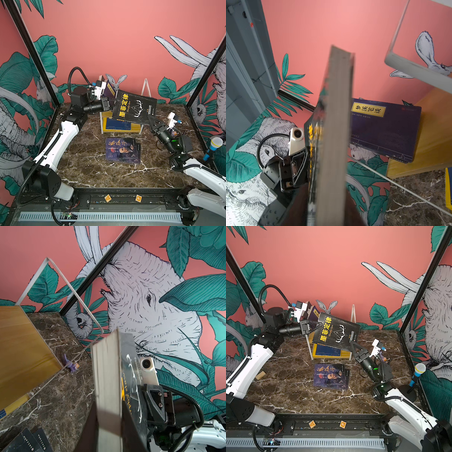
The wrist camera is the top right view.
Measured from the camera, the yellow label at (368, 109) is 0.356 m away.
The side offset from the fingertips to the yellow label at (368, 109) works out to 0.130 m to the right.
